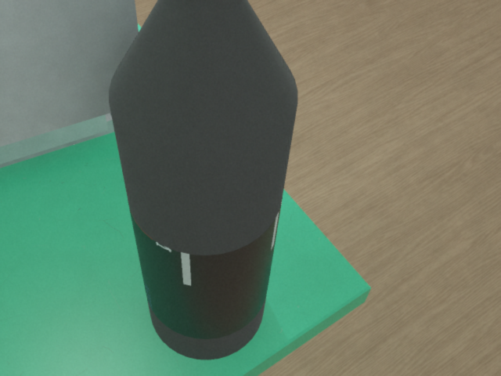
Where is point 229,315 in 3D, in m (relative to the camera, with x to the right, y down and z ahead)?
(-0.013, 0.081, 0.395)

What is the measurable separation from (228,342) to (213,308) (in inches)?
2.49

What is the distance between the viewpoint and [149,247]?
1.123 ft

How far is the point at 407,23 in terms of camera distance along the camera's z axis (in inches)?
75.62

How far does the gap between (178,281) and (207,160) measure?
0.12 meters

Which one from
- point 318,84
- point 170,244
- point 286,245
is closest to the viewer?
point 170,244

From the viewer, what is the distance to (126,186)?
31.9 centimetres

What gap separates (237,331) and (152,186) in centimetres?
17.4

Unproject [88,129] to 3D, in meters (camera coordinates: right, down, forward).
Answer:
(-0.141, -0.051, 0.539)

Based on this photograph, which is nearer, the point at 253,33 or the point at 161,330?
the point at 253,33

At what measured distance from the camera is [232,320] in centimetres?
40.4

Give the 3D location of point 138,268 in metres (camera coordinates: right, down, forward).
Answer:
(-0.090, 0.064, 0.492)

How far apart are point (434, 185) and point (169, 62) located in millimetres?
1404

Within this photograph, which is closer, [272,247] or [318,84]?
[272,247]

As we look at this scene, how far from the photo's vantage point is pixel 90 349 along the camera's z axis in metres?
0.45

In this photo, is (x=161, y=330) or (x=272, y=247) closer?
(x=272, y=247)

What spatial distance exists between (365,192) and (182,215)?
50.32 inches

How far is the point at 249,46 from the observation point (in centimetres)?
25.0

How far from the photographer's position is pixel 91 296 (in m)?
0.48

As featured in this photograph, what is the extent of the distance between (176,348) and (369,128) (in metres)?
1.30

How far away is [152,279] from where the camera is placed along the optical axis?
1.236 ft

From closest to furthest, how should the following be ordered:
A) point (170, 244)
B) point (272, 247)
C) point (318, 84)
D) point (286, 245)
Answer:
point (170, 244), point (272, 247), point (286, 245), point (318, 84)

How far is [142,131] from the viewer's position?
0.865 feet
